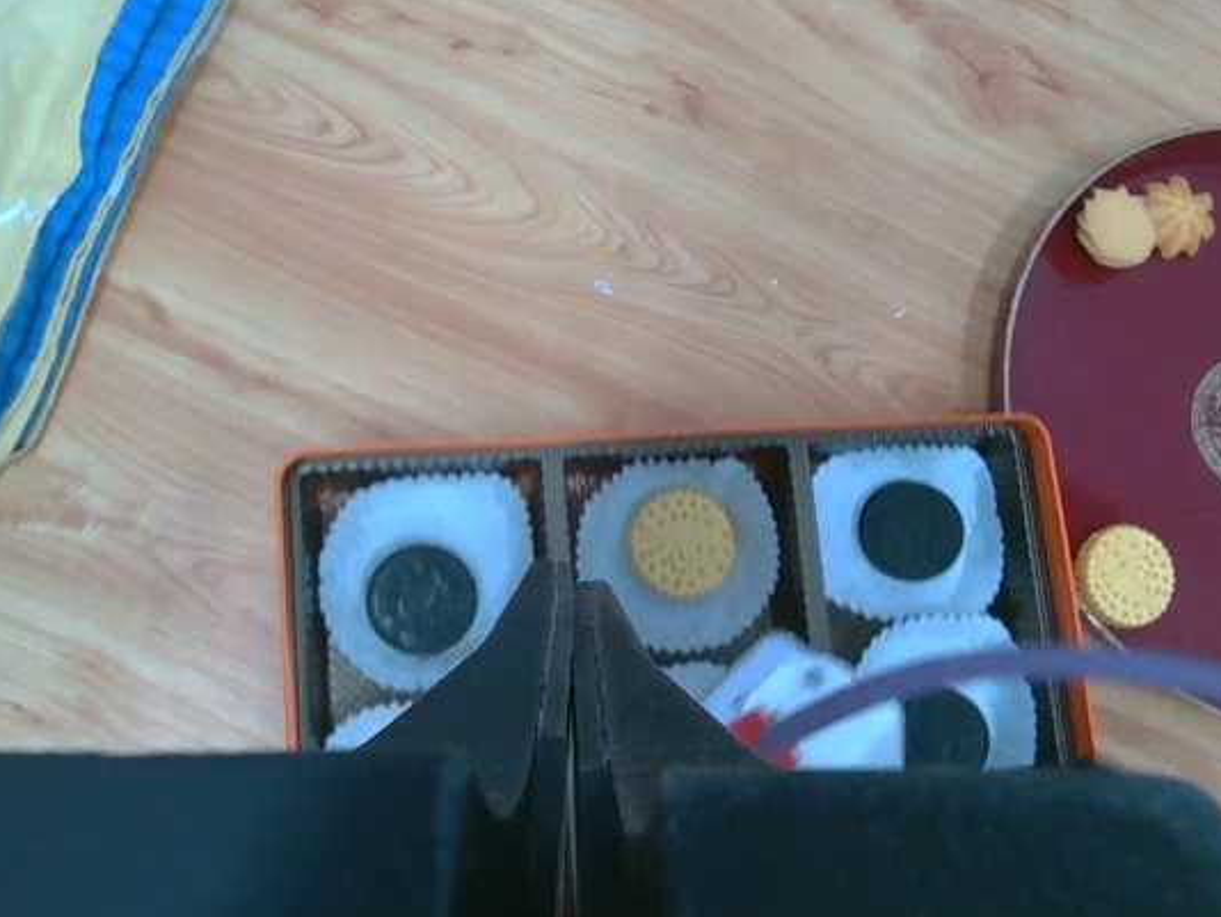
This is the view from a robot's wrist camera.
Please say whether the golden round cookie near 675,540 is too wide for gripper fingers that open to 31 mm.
Yes
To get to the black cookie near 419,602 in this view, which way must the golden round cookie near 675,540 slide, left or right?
Left
